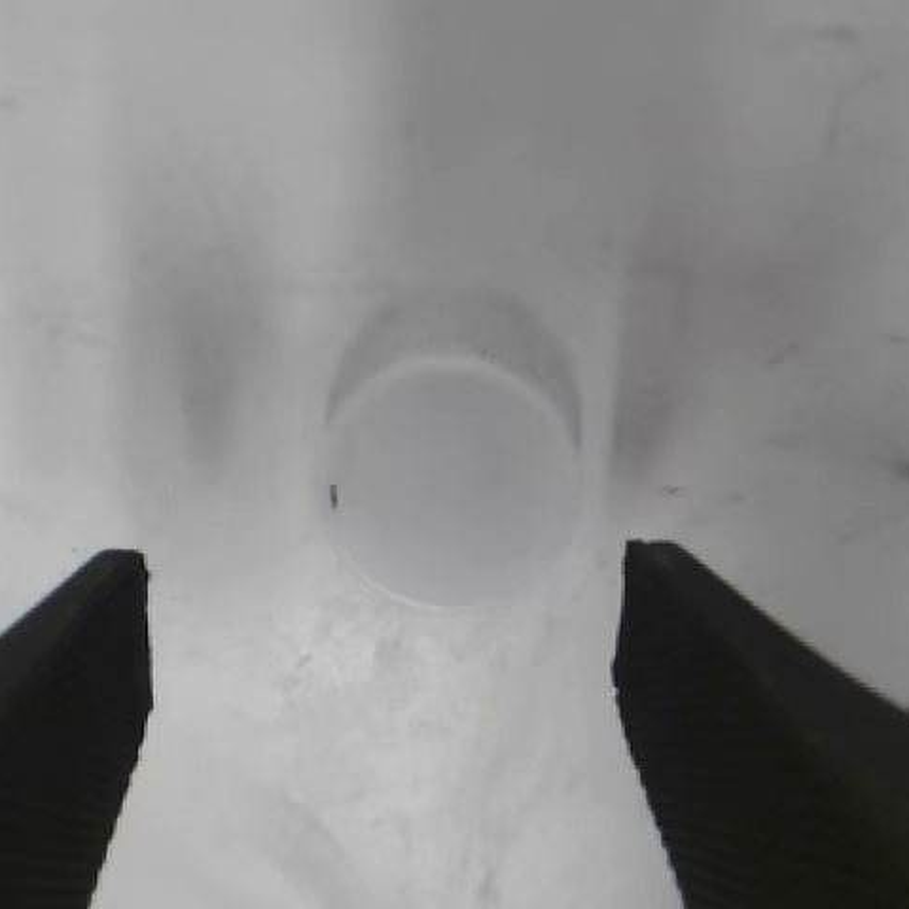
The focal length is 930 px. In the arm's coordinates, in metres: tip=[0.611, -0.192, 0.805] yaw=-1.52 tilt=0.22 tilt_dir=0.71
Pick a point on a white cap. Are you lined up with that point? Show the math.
White cap: pixel (451, 474)
Spot straight below the gripper: (405, 537)
Offset right in the picture ≈ 0.008 m
Offset up in the picture ≈ 0.011 m
Picture right, in the arm's axes = (cos(yaw), sin(yaw)) = (cos(-1.52), sin(-1.52)) = (0.051, -0.999)
Picture up, in the arm's axes = (-sin(yaw), cos(yaw)) = (0.999, 0.051)
Move = offset right × picture right + offset up × picture up = 0.008 × (0.051, -0.999) + 0.011 × (0.999, 0.051) = (0.011, -0.007) m
Goal = tip + move = (0.611, -0.192) + (0.011, -0.007) = (0.622, -0.199) m
Length of the move = √(0.011² + (-0.007)²) = 0.013 m
Lined up (within 0.02 m)? 0.013 < 0.02, so yes
